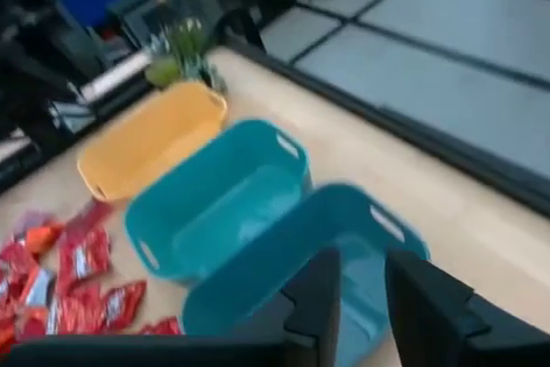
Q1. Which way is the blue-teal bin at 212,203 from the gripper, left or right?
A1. Left

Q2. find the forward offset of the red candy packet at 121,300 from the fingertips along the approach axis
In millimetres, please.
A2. Around 267 mm

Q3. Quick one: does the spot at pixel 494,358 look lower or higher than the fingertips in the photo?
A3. Lower

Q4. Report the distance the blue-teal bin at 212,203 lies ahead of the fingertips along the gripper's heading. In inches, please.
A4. Around 14.4 in

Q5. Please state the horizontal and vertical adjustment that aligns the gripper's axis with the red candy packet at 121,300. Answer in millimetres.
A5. 253 mm left; 215 mm down

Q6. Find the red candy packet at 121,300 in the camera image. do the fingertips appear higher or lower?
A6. Higher

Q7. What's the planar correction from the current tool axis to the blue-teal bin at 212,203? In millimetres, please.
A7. 166 mm left; 134 mm down

